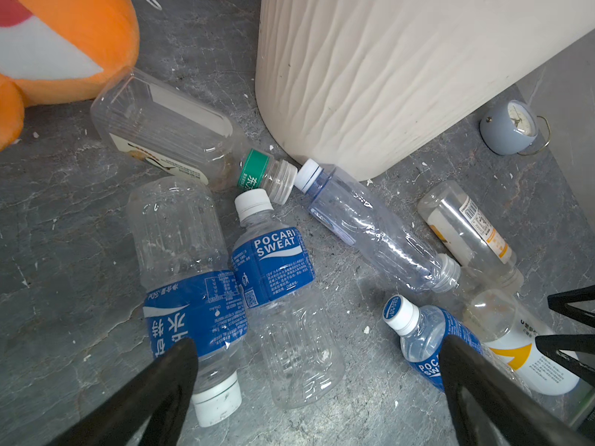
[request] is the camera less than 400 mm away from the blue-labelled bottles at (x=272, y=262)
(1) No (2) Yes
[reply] 2
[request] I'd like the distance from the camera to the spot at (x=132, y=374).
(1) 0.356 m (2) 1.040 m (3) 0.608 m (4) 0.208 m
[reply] 4
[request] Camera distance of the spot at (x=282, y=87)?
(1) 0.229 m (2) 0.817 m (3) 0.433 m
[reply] 1
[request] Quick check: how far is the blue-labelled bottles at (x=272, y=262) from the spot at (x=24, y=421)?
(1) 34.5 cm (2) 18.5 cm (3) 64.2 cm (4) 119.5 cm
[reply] 2
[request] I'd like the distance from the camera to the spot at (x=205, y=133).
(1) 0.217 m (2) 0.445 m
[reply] 1
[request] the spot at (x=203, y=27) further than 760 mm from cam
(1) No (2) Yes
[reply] 1
